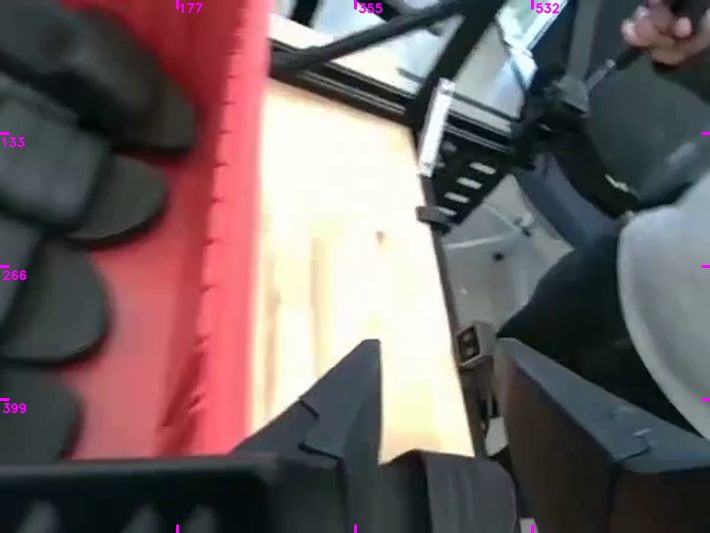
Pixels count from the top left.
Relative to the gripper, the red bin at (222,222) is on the left.
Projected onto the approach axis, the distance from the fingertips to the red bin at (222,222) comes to 18.1 centimetres.
